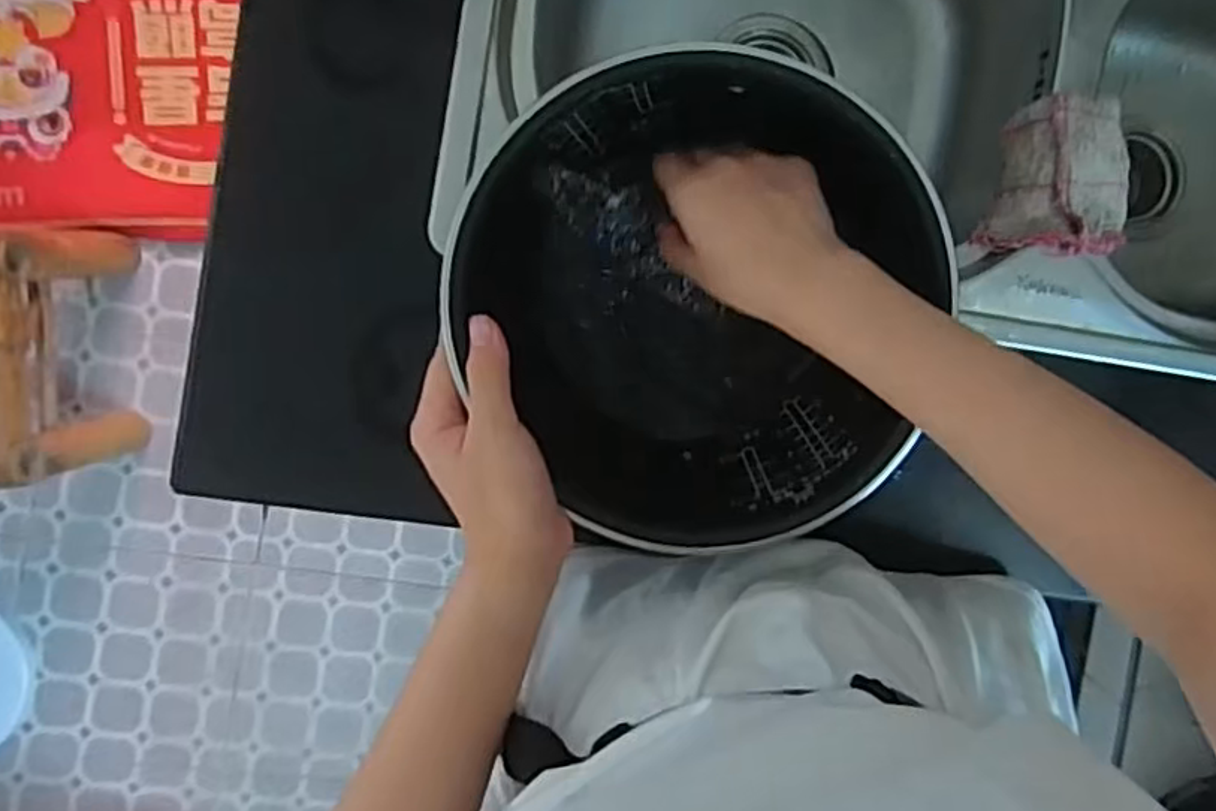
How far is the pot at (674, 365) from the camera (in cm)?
45.5
